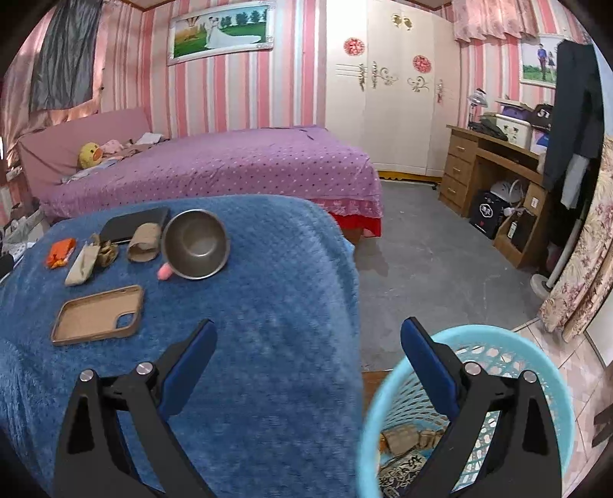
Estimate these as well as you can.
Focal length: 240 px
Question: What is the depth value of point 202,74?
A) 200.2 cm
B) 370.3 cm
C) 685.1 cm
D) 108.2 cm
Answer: A)

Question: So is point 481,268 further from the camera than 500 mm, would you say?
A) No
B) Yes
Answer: B)

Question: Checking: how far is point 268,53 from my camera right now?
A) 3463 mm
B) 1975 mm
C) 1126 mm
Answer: B)

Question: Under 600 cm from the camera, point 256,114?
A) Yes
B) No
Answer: A)

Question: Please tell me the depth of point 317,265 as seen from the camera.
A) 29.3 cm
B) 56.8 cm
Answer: A)

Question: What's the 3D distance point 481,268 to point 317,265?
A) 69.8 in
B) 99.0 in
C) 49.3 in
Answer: C)

